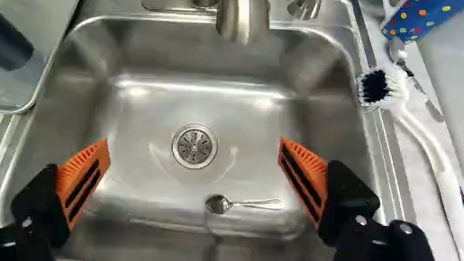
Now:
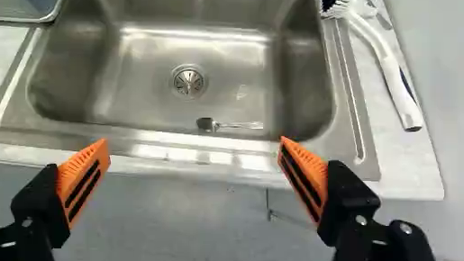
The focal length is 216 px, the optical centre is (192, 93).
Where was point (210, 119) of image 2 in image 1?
[220, 197]
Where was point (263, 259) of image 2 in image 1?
out of view
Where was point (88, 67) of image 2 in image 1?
[79, 140]
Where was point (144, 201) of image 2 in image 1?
hidden
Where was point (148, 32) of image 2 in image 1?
[147, 86]
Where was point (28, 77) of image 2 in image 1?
[2, 186]
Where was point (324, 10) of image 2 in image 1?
[368, 100]
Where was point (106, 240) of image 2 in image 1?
out of view
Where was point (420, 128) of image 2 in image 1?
out of view
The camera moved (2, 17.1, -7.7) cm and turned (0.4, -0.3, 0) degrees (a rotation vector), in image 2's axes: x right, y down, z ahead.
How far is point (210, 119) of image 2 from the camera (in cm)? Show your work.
In image 1: (220, 197)
Lens distortion: small
With the camera's turn undone = (220, 197) rotated by (-0.4, 0.3, 0) degrees = (221, 199)
Disparity in y = 199 - 119 = 80 px
Pixels from centre = 199 - 93 = 106 px
Depth = (focal length × move down - pixels from centre × move ahead) / disparity = (216 × 17.1 - 106 × (-7.7)) / 80 = (3693.6 - (-816.2)) / 80 = 4509.8 / 80 = 56.4 cm
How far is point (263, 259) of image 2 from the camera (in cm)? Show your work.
In image 1: out of view, so can't triangulate
Depth by eye ≈ 99.8 cm
